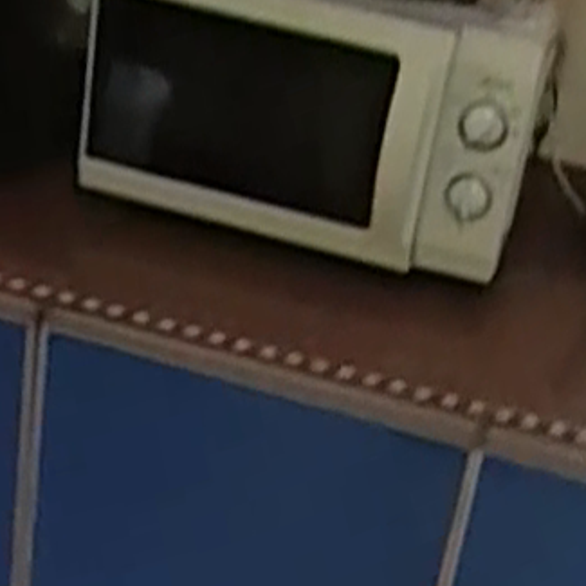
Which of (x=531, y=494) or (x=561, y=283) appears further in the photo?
(x=561, y=283)

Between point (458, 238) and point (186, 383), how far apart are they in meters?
0.30

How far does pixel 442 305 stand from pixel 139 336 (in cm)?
32.9

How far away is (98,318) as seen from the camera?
3.923 feet

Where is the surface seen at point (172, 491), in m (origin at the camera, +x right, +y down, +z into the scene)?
(-0.128, 0.211, 1.351)

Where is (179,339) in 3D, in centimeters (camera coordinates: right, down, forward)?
(-10.2, 4.3, 115.9)

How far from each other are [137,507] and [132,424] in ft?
0.41

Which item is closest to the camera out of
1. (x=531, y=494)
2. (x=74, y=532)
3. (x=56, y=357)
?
(x=531, y=494)

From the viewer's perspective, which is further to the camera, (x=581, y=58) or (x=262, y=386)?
(x=581, y=58)

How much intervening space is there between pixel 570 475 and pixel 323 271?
349 mm

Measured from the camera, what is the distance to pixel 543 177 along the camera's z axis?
1.51 m

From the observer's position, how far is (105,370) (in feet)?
4.15

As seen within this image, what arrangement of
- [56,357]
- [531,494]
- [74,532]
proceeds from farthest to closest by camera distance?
[74,532]
[56,357]
[531,494]

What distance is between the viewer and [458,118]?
1.20m

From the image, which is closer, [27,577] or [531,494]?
[531,494]

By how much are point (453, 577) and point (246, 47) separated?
547mm

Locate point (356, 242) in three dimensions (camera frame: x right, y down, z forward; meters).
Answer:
(0.063, -0.050, 1.262)

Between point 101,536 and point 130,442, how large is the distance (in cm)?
16.6

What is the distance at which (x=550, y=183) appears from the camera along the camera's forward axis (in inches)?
59.39

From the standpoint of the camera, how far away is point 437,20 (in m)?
1.19

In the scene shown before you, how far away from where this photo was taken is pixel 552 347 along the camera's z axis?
4.656 feet

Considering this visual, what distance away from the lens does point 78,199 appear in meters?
1.31

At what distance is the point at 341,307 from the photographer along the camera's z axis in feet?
4.26
